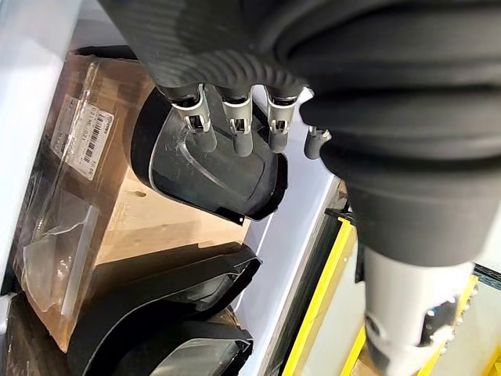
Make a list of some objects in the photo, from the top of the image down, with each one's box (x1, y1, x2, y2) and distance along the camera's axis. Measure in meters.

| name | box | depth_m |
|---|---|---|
| brown cardboard box | [16, 55, 248, 351] | 0.262 |
| black plastic part | [131, 89, 287, 225] | 0.461 |
| black plastic part | [269, 132, 288, 154] | 0.175 |
| clear plastic bag | [18, 179, 99, 317] | 0.279 |

